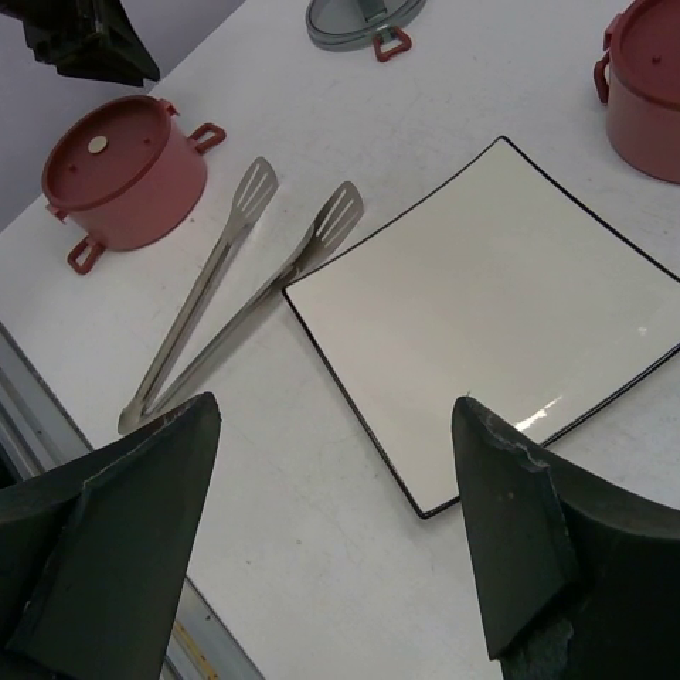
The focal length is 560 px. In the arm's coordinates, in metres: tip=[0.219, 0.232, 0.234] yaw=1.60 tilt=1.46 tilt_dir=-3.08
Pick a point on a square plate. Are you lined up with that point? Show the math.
Square plate: at (500, 296)
Going straight down, the gripper lands at: (469, 566)
Offset right in the picture ~ 0.043 m
Offset up in the picture ~ 0.171 m
Picture right, in the arm's axes = (cos(yaw), sin(yaw)) = (cos(1.60), sin(1.60)) = (-0.029, 1.000)
Picture up, in the arm's axes = (-sin(yaw), cos(yaw)) = (-1.000, -0.029)
Move = offset right * picture right + offset up * picture up = 0.043 * (-0.029, 1.000) + 0.171 * (-1.000, -0.029) = (-0.172, 0.038) m
New position = tip + move = (0.219, 0.232) + (-0.172, 0.038) = (0.047, 0.270) m
Length of the move = sqrt((-0.172)**2 + 0.038**2) = 0.176 m
Lined up (within 0.02 m)? 0.176 >= 0.02, so no
